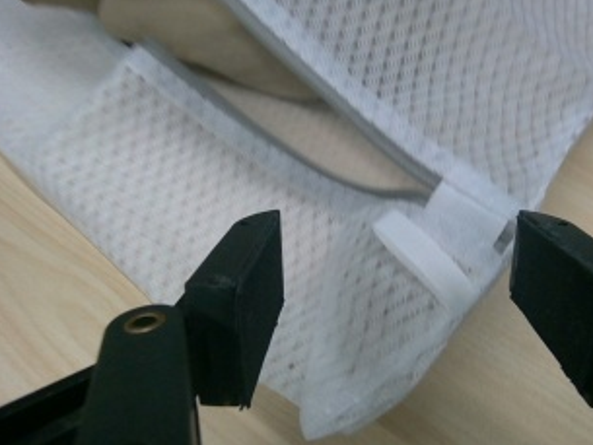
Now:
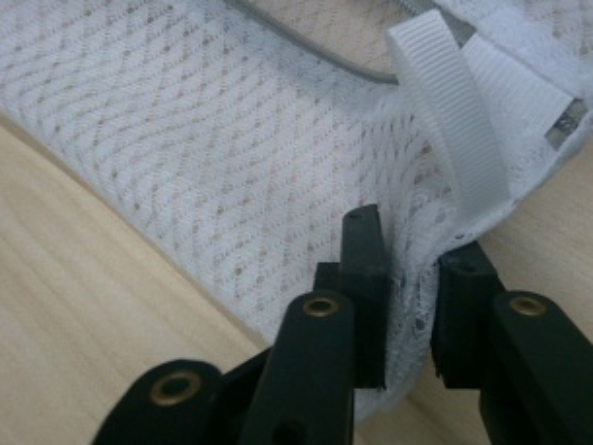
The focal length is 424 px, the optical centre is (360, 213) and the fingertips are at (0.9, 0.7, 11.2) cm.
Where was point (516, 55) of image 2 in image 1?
[469, 195]
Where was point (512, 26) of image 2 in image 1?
[465, 176]
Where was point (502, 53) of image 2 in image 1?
[460, 194]
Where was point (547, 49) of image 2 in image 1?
[488, 191]
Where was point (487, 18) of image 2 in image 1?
[449, 171]
